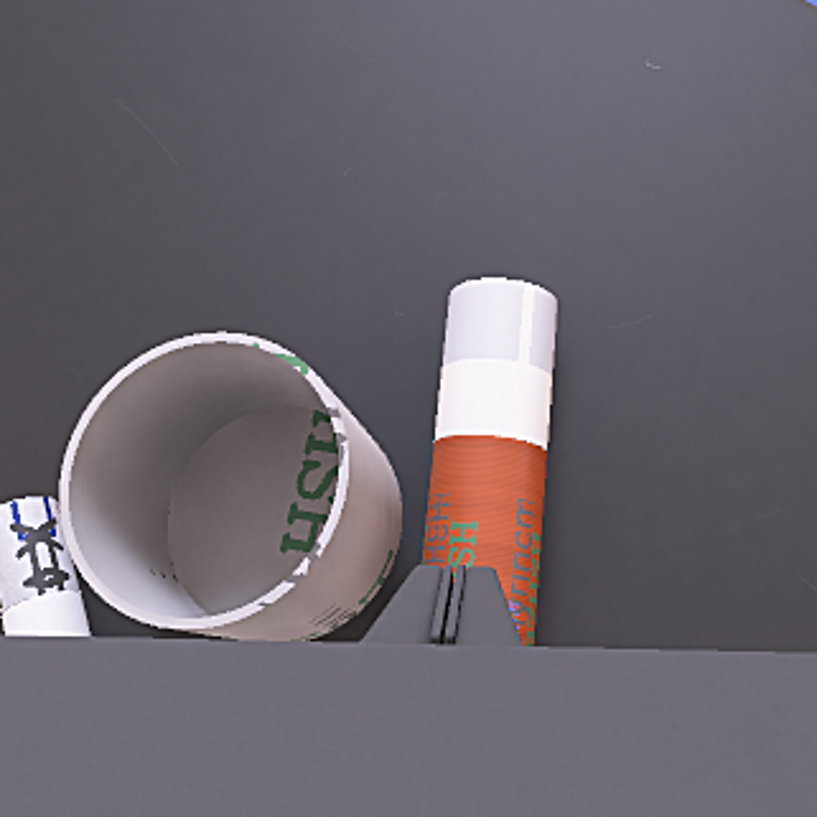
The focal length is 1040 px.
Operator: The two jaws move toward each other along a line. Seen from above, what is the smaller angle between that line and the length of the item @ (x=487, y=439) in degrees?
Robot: 86
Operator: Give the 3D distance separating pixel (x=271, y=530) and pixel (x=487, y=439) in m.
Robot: 0.048
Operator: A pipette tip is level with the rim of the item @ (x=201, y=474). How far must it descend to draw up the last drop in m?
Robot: 0.037
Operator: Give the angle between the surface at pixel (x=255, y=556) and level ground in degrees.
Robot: 0
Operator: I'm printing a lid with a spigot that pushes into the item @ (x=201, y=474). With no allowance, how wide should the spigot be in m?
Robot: 0.044
